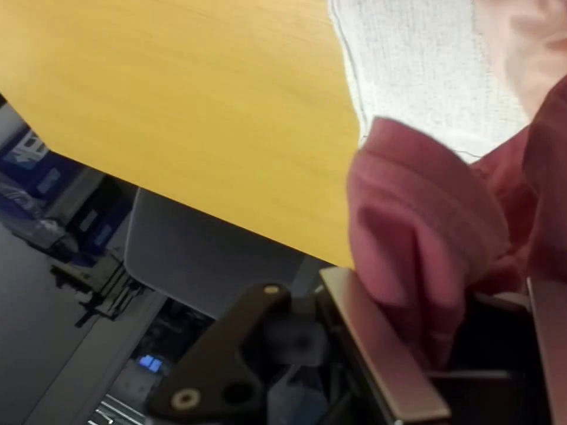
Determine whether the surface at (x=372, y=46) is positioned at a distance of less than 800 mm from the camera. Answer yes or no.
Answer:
yes
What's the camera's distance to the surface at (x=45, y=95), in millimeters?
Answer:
The photo places the surface at (x=45, y=95) at a depth of 797 mm.
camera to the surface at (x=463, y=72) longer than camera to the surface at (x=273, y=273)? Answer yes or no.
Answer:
no
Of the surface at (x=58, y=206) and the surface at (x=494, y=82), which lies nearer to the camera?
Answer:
Of the surface at (x=58, y=206) and the surface at (x=494, y=82), the one in front from the camera's view is the surface at (x=494, y=82).
